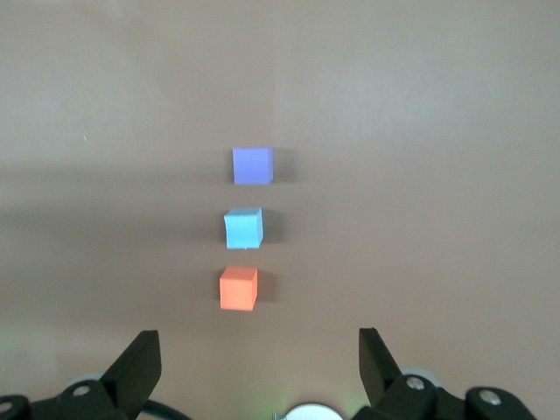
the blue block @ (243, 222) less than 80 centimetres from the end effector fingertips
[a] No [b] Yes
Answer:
[b] Yes
